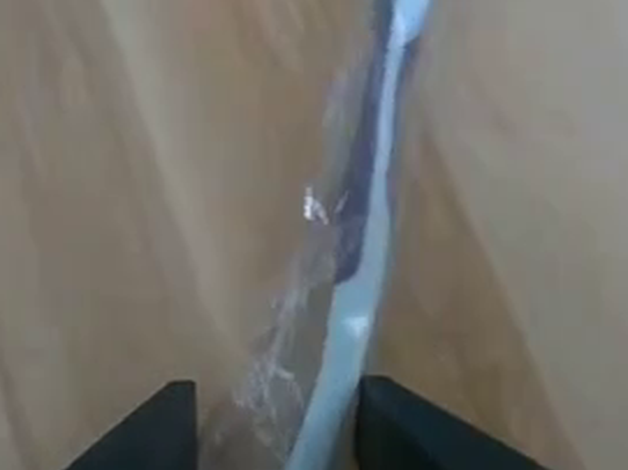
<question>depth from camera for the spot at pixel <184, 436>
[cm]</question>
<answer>Roughly 8 centimeters</answer>
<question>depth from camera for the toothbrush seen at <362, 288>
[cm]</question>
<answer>Roughly 11 centimeters</answer>
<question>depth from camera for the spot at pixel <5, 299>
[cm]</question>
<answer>Roughly 11 centimeters</answer>
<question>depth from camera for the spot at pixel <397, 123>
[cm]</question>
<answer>Roughly 12 centimeters</answer>
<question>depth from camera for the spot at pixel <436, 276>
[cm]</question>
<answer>Roughly 12 centimeters</answer>
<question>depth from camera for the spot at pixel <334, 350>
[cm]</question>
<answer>Roughly 11 centimeters</answer>
